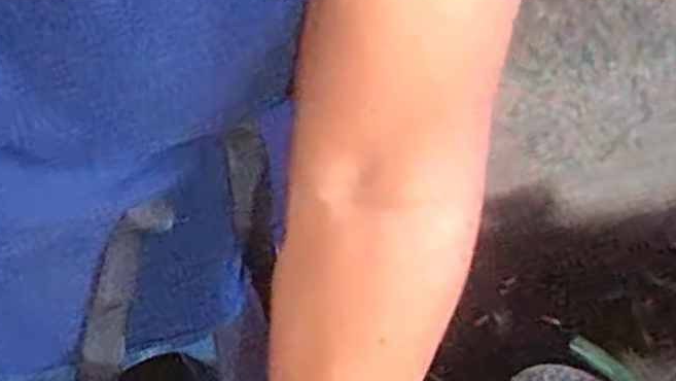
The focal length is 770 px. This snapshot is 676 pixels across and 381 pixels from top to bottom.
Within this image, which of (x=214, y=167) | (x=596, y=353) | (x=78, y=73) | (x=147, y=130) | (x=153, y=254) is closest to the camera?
(x=78, y=73)

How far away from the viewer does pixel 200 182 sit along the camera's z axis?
34.7 cm

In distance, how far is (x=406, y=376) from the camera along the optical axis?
0.321 metres

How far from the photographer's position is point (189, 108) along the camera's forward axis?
0.288 metres

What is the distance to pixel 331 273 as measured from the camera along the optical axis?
307 millimetres

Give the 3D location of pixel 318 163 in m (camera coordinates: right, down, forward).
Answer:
(-0.008, -0.010, 0.296)

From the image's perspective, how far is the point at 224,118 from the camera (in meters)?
0.304

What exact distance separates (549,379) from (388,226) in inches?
17.77

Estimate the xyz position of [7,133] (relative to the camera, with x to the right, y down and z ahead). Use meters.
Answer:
(-0.116, -0.020, 0.261)

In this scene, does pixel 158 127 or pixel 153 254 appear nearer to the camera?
pixel 158 127

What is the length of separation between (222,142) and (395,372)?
0.393 feet

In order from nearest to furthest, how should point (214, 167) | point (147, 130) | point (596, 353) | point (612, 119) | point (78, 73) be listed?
1. point (78, 73)
2. point (147, 130)
3. point (214, 167)
4. point (596, 353)
5. point (612, 119)

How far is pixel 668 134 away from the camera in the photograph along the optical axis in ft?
4.102

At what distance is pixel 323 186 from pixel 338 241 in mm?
22

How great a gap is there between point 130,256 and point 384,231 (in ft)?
0.505

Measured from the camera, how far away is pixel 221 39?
0.259 meters

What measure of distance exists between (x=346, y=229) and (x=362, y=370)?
0.062 metres

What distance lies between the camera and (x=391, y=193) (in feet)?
0.922

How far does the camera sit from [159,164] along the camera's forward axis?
324mm

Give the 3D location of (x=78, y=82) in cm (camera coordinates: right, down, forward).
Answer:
(-8.6, -3.5, 24.9)

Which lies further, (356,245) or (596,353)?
(596,353)

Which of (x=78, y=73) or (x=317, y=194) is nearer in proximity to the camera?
(x=78, y=73)

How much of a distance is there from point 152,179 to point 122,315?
112 mm
